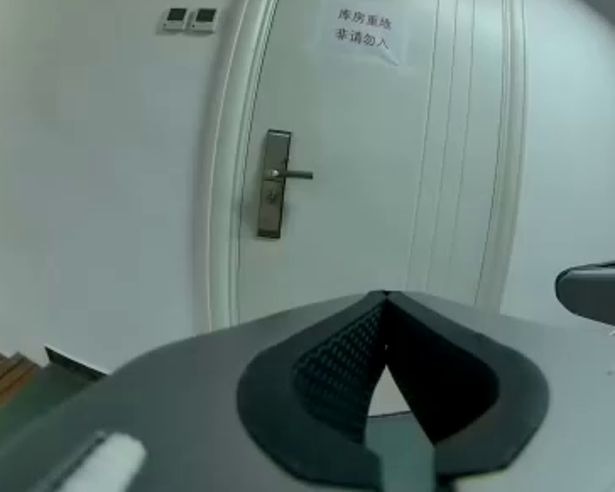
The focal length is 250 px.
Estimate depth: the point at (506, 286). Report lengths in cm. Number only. 84.6
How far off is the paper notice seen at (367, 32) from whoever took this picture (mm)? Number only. 616
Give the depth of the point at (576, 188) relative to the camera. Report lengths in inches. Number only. 28.0
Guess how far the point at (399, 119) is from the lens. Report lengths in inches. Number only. 27.5
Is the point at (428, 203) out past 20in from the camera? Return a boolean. True
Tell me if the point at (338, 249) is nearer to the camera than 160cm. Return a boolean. True
